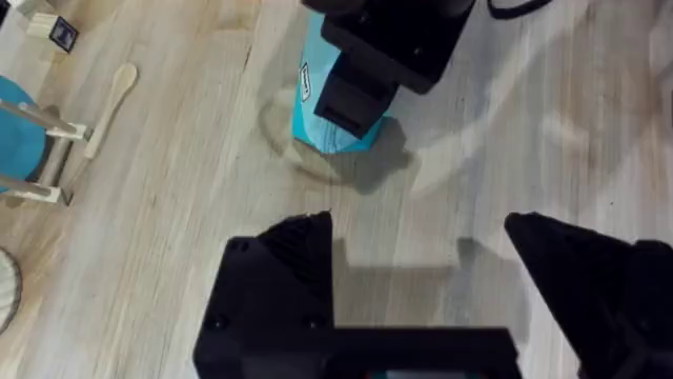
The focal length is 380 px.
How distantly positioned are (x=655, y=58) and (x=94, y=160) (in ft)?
1.830

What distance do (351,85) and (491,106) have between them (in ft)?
0.649

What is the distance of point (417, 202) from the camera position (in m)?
0.348

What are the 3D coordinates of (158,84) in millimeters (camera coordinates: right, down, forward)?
(-188, -117, 411)

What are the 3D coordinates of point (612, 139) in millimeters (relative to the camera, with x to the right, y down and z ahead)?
(250, -48, 343)

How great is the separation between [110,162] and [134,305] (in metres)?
0.148

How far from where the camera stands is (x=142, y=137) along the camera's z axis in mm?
397

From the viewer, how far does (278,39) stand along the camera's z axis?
16.10 inches

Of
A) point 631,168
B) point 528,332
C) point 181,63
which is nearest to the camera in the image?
point 528,332

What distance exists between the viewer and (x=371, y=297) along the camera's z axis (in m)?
0.332

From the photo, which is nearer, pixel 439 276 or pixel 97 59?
pixel 439 276

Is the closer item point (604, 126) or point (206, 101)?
point (604, 126)

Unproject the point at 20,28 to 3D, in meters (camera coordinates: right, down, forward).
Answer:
(-0.370, -0.194, 0.453)

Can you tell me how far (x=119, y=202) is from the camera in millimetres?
381

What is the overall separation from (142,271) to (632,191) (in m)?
0.445

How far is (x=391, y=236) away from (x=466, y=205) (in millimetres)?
72

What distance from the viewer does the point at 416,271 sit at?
33.3cm

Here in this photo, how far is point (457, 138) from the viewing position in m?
0.360

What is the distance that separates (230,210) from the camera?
366mm

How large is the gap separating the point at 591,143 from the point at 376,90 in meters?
0.239

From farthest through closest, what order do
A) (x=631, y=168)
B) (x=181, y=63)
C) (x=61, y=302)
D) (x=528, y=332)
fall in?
1. (x=181, y=63)
2. (x=61, y=302)
3. (x=631, y=168)
4. (x=528, y=332)

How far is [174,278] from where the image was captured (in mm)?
355
